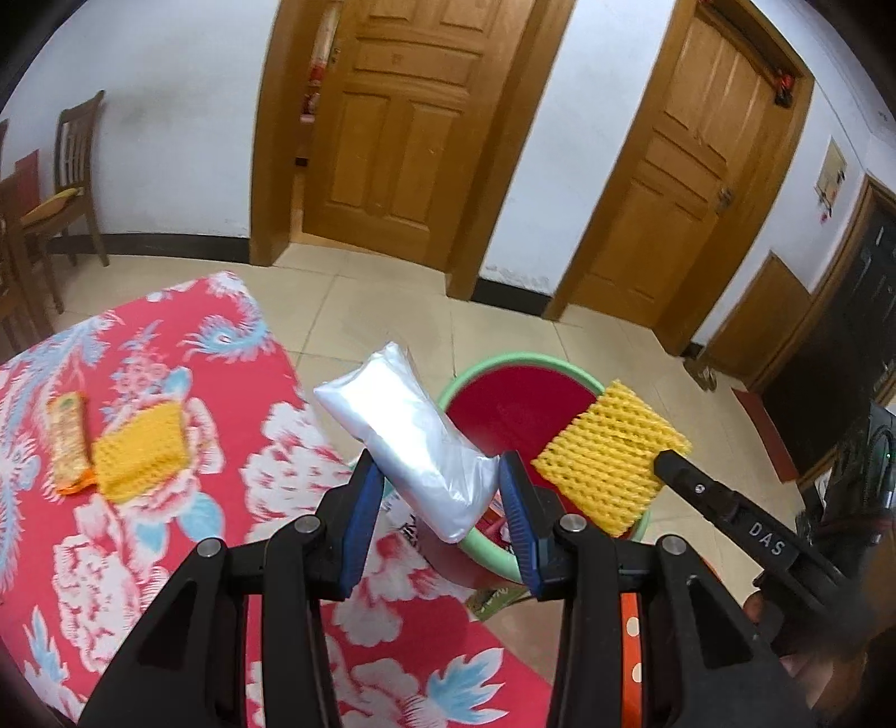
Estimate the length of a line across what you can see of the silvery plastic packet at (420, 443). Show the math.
Actual size ≈ 6.4 cm
Opposite edges: (355, 370), (482, 514)
Size in pixels = sqrt((482 - 355)^2 + (514 - 370)^2) = 192 px
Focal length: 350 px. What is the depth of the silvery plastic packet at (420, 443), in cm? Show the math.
Depth = focal length * actual size / size in pixels = 350 * 6.4 / 192 = 11.7 cm
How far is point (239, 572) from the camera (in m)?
0.06
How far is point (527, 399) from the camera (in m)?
0.41
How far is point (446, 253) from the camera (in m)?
1.51
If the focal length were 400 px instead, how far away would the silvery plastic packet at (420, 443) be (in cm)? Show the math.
Depth = focal length * actual size / size in pixels = 400 * 6.4 / 192 = 13.3 cm
